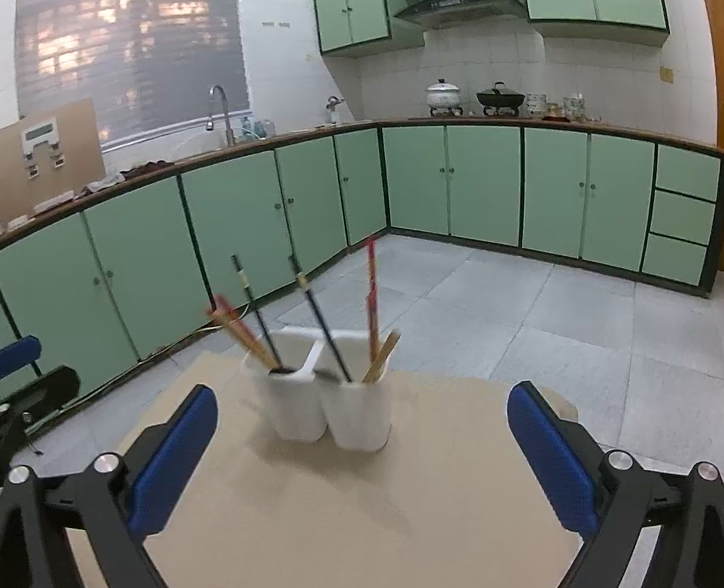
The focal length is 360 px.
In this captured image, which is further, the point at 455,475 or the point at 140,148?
the point at 140,148

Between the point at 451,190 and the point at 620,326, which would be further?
the point at 451,190

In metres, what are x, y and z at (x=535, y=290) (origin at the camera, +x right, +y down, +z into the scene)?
(0.846, -0.012, 1.625)

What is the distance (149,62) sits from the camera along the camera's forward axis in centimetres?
140.5

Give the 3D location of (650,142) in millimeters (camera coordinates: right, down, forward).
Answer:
(1375, -706, 1191)

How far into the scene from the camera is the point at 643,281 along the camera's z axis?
151.0cm

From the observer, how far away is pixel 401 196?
233.3 centimetres

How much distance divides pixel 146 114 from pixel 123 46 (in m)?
0.44

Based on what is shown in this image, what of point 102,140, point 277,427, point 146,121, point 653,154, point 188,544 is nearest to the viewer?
point 188,544

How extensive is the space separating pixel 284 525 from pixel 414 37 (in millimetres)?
2721

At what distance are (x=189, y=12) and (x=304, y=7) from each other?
0.94 m

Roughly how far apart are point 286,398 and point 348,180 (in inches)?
74.18

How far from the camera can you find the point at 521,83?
1913 millimetres

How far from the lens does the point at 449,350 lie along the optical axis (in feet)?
4.37

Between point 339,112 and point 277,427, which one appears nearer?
point 277,427

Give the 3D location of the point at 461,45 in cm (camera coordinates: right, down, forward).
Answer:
(70.0, -172.9, 202.1)

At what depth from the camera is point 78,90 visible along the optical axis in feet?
3.81

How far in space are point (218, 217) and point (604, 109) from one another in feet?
7.50

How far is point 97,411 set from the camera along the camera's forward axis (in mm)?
1139

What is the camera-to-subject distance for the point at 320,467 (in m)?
0.37

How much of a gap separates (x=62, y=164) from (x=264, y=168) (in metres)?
0.95

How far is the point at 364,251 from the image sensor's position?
2292mm

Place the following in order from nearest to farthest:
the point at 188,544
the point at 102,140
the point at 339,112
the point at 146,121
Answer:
the point at 188,544 → the point at 102,140 → the point at 146,121 → the point at 339,112
